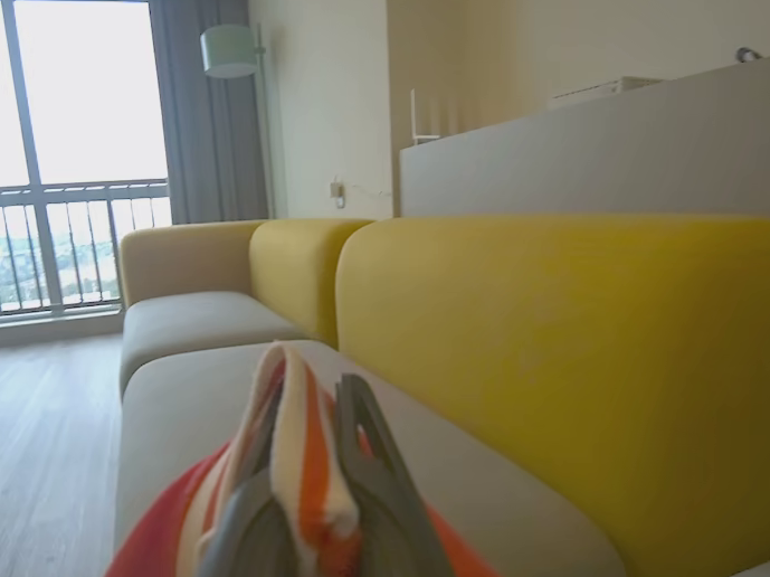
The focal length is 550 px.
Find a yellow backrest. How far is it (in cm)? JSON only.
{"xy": [645, 347], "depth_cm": 62.6}
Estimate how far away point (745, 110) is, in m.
0.761
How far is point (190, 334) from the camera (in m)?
1.719
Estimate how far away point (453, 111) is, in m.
1.842
